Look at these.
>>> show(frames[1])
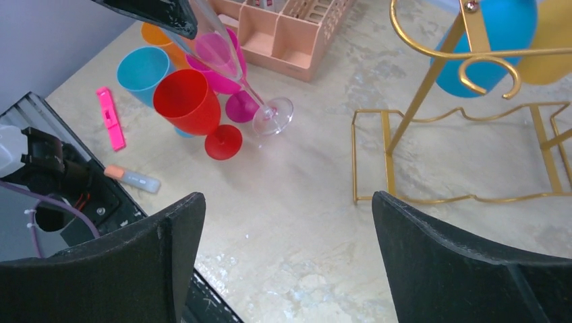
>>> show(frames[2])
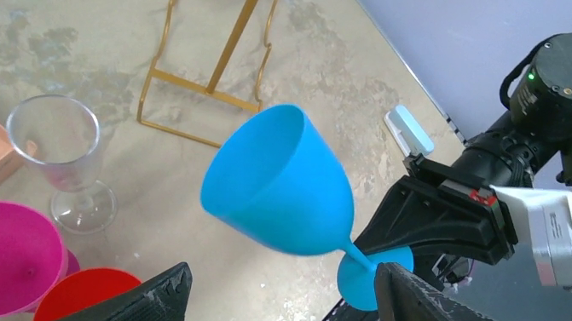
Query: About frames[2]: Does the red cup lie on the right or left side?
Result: left
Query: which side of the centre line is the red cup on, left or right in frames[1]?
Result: left
